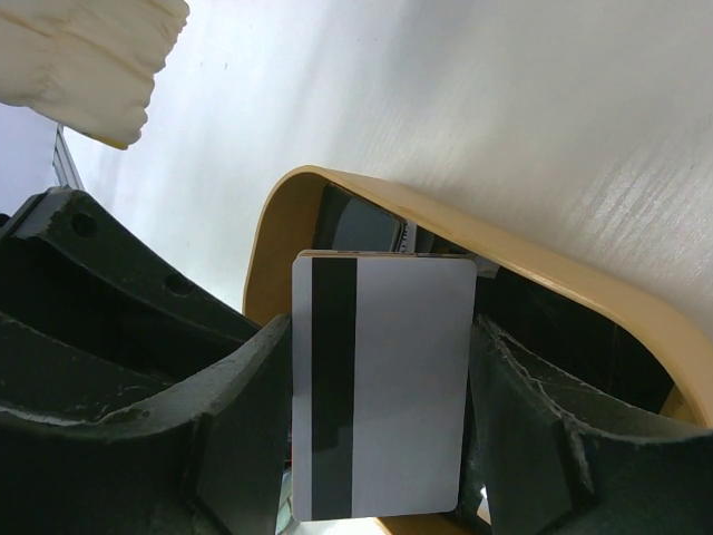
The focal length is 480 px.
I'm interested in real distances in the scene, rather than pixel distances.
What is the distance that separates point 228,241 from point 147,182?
18.4cm

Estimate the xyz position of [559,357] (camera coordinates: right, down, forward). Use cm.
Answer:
(5.9, 2.6, 13.5)

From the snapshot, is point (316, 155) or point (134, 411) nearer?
point (134, 411)

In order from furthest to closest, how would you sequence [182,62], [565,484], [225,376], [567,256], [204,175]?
1. [182,62]
2. [204,175]
3. [567,256]
4. [225,376]
5. [565,484]

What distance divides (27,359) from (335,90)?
0.594ft

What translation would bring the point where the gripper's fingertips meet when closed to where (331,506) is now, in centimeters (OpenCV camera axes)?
(-1.6, 5.8, 0.3)

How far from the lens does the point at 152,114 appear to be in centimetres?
45.8

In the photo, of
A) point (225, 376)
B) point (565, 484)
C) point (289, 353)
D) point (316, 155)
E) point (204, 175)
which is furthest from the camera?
point (204, 175)

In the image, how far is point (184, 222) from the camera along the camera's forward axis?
0.400m

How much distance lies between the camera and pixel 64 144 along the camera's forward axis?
763 mm

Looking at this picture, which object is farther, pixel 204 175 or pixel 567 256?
pixel 204 175

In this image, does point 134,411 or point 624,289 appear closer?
point 134,411

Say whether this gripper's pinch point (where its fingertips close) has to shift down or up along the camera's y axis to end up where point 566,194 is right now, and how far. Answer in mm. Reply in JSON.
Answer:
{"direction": "up", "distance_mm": 41}

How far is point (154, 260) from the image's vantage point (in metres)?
0.160

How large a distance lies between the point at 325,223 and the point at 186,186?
0.739 ft

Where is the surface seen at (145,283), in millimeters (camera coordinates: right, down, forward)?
(-65, 5, 154)

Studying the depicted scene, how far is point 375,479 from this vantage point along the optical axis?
0.151 m

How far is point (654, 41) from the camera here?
0.433ft

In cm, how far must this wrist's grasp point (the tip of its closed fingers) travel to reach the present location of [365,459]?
4.3

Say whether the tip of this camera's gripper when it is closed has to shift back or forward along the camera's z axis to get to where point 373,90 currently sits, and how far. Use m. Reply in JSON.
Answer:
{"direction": "forward", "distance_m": 0.075}

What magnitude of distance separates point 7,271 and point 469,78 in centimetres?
16.4

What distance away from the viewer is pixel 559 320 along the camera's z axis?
136 mm

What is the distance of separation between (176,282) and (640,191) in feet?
0.483

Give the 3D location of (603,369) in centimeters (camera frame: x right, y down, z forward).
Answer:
(6.8, 2.8, 12.7)

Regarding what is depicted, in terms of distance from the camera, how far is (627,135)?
13.8cm

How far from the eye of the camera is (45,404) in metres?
0.125

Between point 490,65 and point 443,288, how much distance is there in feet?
0.302
